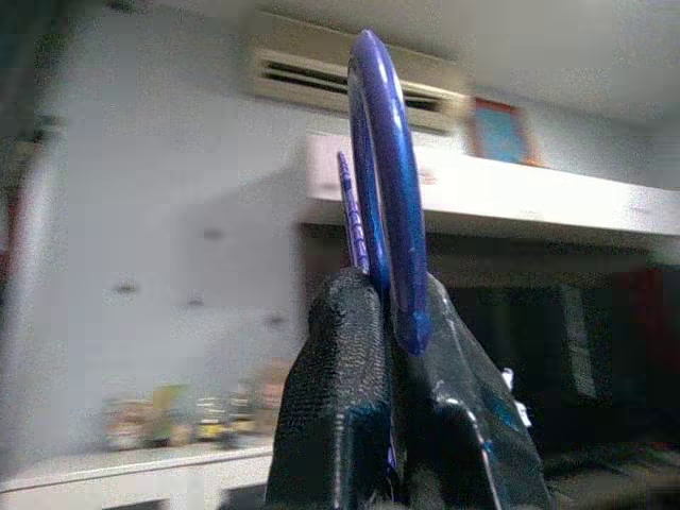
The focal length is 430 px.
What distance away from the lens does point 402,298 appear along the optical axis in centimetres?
6.9

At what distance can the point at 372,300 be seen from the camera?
0.075m

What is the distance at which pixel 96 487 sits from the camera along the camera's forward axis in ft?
2.994

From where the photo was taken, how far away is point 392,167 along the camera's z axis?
0.213 feet

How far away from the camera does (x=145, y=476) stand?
93.8 cm

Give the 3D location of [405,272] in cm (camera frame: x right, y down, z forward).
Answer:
(0.9, 0.3, 6.7)

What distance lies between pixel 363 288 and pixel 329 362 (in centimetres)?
1.8

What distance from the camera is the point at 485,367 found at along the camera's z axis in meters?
0.068

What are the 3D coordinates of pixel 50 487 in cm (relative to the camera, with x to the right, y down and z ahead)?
(-61.0, 48.0, 89.5)

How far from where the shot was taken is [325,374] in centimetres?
6.2

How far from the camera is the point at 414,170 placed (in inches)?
2.60

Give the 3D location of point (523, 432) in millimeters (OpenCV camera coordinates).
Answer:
(26, 26, 63)

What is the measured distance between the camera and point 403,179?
0.212 feet
